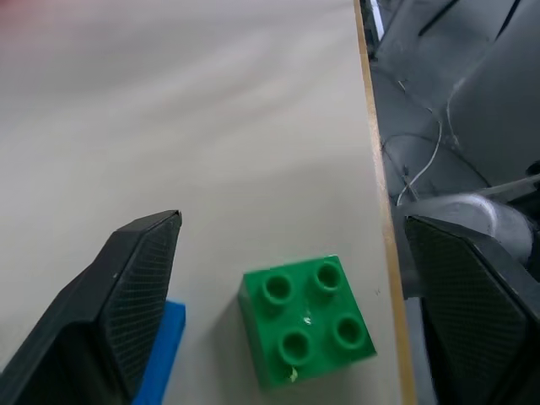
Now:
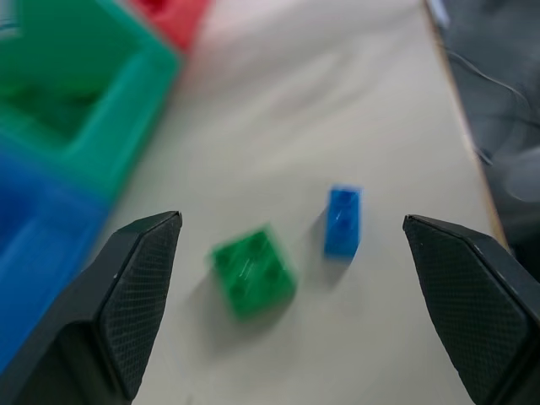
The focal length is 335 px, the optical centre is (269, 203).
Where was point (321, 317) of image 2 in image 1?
out of view
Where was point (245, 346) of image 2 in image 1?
out of view
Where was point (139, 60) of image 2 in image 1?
out of view
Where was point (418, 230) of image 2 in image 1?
on the gripper
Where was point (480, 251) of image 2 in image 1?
on the gripper
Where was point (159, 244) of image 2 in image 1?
on the gripper
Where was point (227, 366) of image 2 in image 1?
out of view
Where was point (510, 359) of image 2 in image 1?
on the gripper
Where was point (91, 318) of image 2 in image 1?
on the gripper
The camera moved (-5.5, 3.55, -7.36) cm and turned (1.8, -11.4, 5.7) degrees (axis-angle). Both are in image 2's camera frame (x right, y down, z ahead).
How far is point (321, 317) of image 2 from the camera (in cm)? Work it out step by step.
Match in image 1: out of view, so can't triangulate
Depth ~ 15.4 cm
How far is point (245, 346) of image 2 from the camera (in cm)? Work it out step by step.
Match in image 1: out of view, so can't triangulate
Depth ~ 15.1 cm
